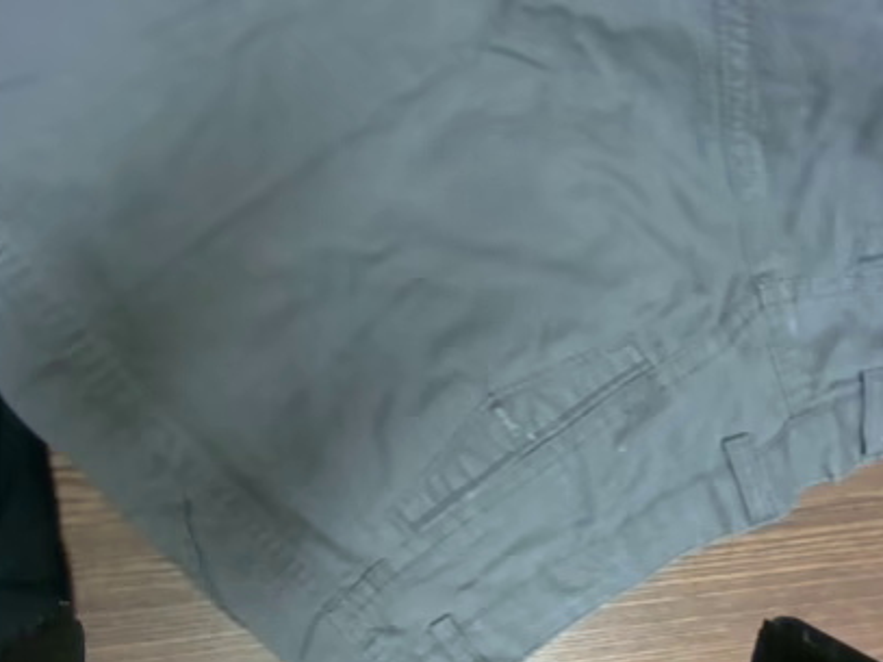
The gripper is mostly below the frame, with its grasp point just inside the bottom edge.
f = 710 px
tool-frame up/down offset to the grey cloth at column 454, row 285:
0.8 in down.
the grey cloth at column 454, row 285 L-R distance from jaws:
0.6 in right.
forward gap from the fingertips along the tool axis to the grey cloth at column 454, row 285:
8.9 in.
